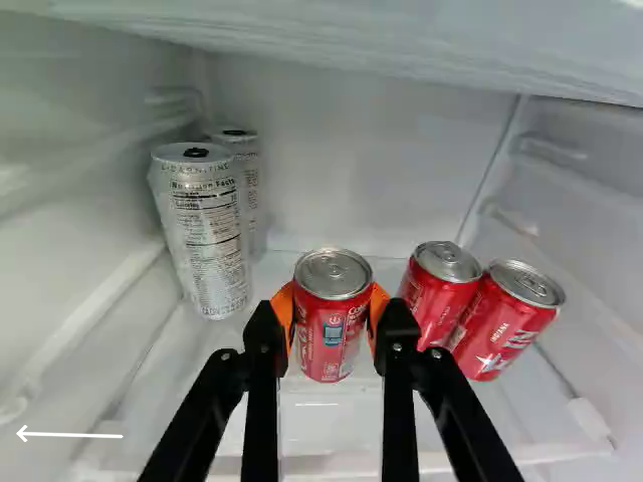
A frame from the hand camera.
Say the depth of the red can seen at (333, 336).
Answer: Around 5.2 inches.
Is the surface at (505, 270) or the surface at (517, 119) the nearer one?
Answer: The surface at (505, 270).
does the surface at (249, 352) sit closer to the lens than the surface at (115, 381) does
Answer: Yes.
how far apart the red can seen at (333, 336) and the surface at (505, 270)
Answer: Around 6.1 inches.
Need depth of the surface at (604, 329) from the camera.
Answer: Around 7.9 inches.
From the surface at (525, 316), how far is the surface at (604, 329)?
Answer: Around 4.0 inches.
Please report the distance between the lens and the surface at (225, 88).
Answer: Around 10.2 inches.
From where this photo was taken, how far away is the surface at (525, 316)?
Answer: Around 6.8 inches.
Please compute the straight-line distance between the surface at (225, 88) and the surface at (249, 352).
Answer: Around 10.9 inches.
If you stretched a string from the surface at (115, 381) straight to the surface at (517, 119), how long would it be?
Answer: Around 18.4 inches.
